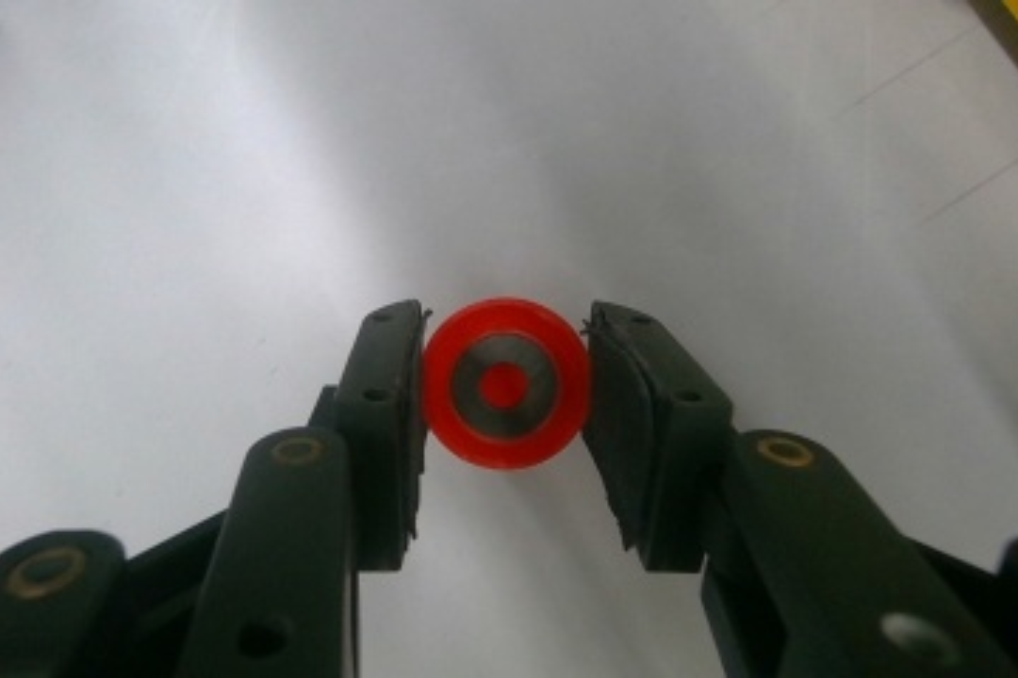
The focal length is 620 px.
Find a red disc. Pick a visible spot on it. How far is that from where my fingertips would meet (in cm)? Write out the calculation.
Where the fingertips would meet: at (505, 374), depth ≈ 11.2 cm
Red disc: at (518, 320), depth ≈ 8.7 cm
Ahead = object depth − fingertip depth = 8.7 − 11.2 = -2.5 cm
Right of the fingertips ≈ 0.0 cm
Down from the fingertips ≈ -0.9 cm
Straight-line distance = √(ahead² + right² + down²) = √((-2.5)² + 0.0² + (-0.9)²) = 2.7 cm
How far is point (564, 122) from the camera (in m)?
0.146
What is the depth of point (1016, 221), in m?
0.137
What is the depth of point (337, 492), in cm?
6.5
